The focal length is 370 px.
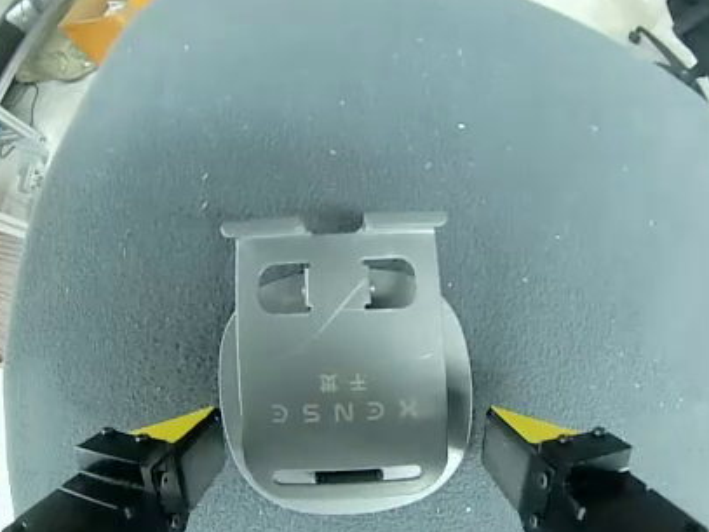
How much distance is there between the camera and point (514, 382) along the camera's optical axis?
4.64 inches

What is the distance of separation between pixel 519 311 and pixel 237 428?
0.107 metres

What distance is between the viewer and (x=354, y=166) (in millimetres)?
131

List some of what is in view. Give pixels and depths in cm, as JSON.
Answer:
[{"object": "silver metal phone stand", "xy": [340, 382], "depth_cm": 9.8}]

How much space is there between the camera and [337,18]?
0.147m

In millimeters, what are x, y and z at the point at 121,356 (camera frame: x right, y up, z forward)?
(-90, -34, 117)

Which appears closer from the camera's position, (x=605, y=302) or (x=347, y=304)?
(x=347, y=304)

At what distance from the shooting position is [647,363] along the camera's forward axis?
11.9 centimetres

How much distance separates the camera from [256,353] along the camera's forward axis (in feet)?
0.327

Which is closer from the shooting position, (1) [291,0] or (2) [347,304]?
(2) [347,304]

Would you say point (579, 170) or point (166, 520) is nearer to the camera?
point (166, 520)

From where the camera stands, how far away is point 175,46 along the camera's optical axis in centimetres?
14.5

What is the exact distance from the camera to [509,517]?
10.8cm

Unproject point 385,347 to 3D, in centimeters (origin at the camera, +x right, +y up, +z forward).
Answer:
(0.9, -2.3, 10.1)

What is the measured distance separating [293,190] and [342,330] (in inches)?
2.21

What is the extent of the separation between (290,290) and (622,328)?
0.437 feet

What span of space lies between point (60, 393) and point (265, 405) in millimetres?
106

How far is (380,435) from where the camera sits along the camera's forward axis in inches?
3.73
